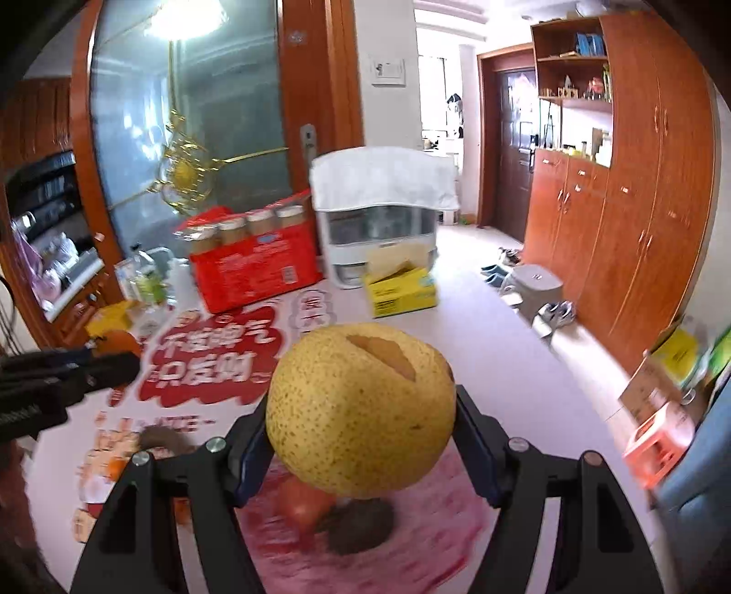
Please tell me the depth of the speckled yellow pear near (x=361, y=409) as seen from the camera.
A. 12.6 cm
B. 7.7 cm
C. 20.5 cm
B. 7.7 cm
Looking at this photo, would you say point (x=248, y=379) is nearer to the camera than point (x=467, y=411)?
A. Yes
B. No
B. No
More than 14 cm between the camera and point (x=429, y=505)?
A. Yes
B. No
A. Yes
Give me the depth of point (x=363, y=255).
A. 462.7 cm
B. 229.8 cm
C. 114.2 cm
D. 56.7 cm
D. 56.7 cm
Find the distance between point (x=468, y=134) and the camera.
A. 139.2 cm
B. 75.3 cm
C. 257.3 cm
C. 257.3 cm
